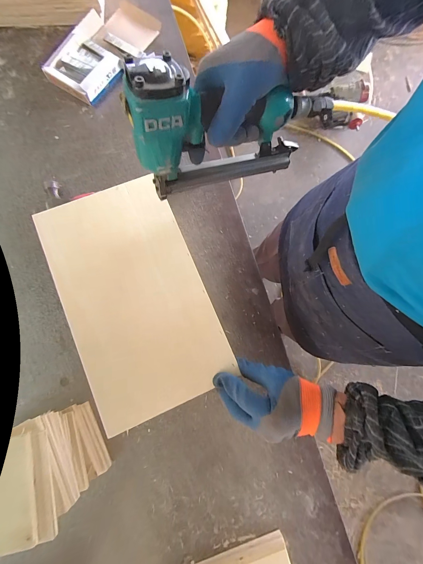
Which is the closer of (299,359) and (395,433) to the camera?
(395,433)

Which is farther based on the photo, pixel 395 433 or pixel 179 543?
pixel 179 543

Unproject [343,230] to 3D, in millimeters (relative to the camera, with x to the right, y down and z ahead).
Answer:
(186, -73, 353)

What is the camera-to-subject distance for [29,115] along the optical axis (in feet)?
1.86

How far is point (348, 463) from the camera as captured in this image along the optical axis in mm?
307

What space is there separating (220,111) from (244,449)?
1.741 feet

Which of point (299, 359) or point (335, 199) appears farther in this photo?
point (299, 359)

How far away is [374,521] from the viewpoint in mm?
1109

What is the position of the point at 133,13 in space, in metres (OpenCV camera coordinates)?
(-0.194, -0.667, 0.620)

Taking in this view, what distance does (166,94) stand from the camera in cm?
23.0

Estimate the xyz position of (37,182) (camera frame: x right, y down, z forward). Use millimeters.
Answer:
(-375, -216, 540)

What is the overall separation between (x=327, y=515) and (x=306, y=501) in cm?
4.8

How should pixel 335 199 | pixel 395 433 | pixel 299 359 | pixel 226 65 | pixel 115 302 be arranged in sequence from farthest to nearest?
pixel 299 359 > pixel 335 199 > pixel 115 302 > pixel 395 433 > pixel 226 65

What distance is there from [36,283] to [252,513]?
0.59m

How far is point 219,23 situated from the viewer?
1317 millimetres

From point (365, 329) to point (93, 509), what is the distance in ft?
1.81

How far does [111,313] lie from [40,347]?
0.23 metres

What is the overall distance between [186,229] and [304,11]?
13.93 inches

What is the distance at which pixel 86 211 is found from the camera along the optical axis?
394mm

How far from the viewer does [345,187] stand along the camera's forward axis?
1.292 feet

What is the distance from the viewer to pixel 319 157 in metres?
1.38

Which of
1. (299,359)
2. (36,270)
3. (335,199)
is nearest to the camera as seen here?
(335,199)

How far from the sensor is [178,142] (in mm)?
278
